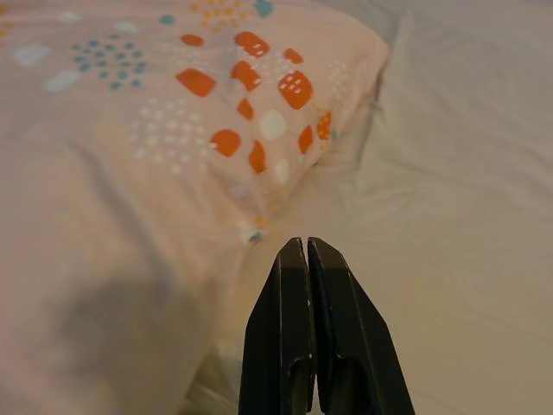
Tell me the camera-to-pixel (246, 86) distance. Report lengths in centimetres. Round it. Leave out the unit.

28

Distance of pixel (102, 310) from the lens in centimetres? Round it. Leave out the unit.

19

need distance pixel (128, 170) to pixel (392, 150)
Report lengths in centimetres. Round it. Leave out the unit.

29

